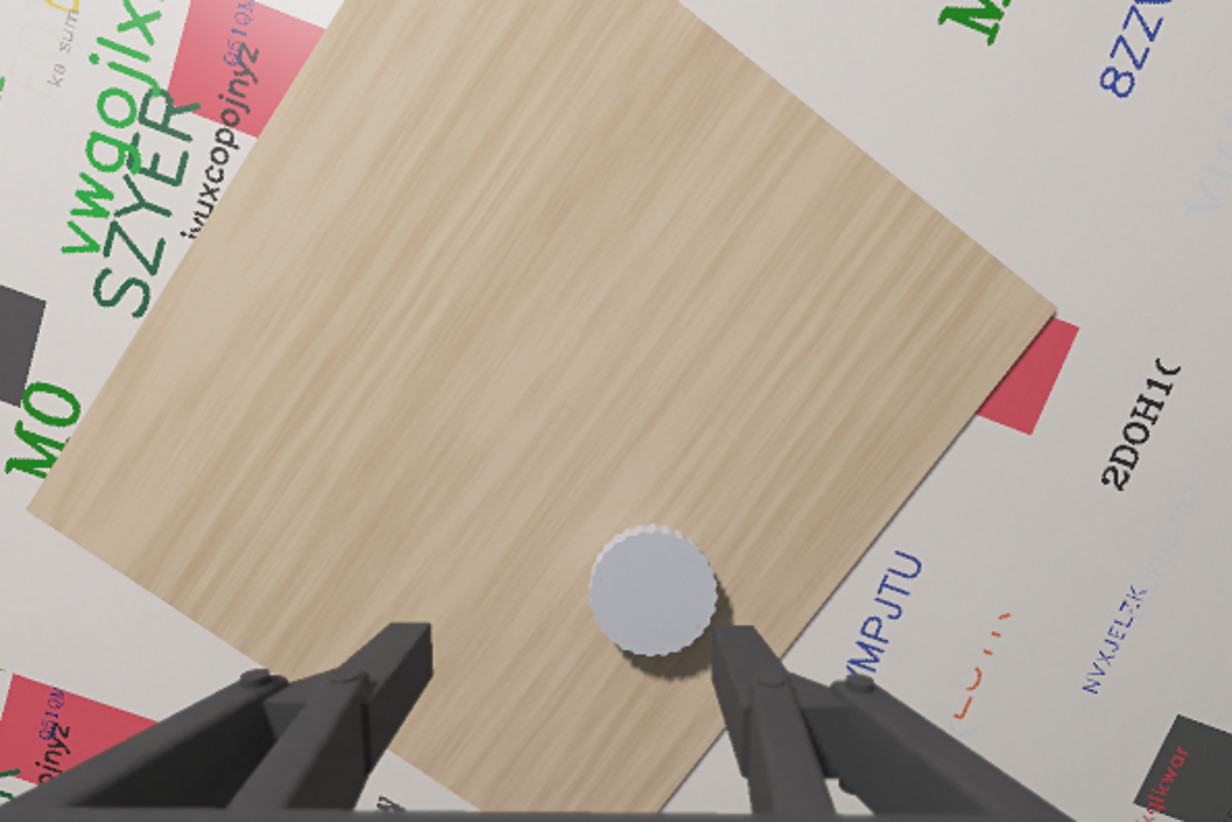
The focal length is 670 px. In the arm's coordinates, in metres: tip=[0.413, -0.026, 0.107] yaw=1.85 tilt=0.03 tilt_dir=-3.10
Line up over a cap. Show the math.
Cap: pixel (653, 591)
Where the gripper would land: (589, 546)
Gap right in the picture ≈ 0.023 m
Gap up in the picture ≈ -0.014 m
Picture right, in the arm's axes = (cos(yaw), sin(yaw)) = (cos(1.85), sin(1.85)) = (-0.276, 0.961)
Picture up, in the arm's axes = (-sin(yaw), cos(yaw)) = (-0.961, -0.276)
Move = gap right * picture right + gap up * picture up = 0.023 * (-0.276, 0.961) + (-0.014) * (-0.961, -0.276) = (0.007, 0.026) m
New position = tip + move = (0.413, -0.026) + (0.007, 0.026) = (0.420, 0.000) m
Distance to move = sqrt(0.007^2 + 0.026^2) = 0.027 m
Lined up before the move (within 0.02 m)? 0.027 >= 0.02, so no
